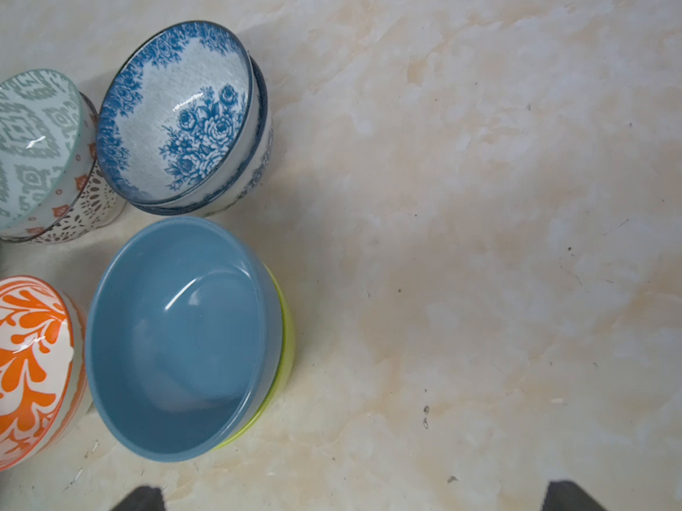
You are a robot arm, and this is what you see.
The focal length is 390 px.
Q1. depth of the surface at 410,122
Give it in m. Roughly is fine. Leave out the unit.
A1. 0.27

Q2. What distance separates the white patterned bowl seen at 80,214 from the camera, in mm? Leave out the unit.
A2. 277

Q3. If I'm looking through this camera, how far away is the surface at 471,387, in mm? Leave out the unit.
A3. 218

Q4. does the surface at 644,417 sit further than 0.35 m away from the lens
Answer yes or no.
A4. No.

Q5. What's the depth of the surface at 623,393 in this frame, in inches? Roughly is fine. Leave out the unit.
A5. 8

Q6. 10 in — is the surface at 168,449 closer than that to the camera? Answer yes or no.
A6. Yes.

